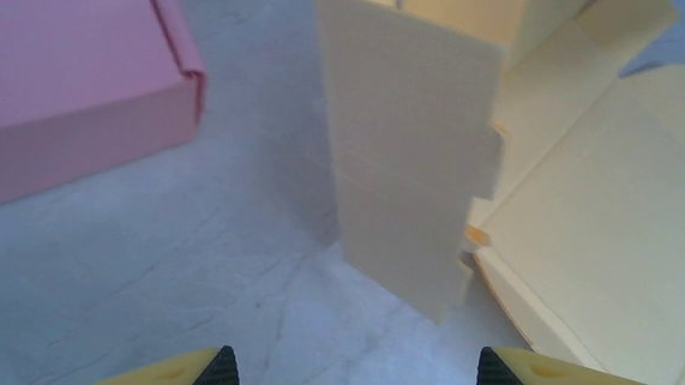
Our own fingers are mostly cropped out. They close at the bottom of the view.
1. How far do I shift left or right to line up with the paper box near <410, 163> in mm?
right 12
2. If the hand keeps moving straight where it points, how far until the fingertips are level with the paper box near <410, 163> in mm? Number only.
28
3. In the wrist-mounted camera's picture, how far above or below the tool's aim does the paper box near <410, 163> appear in mm?
up 33
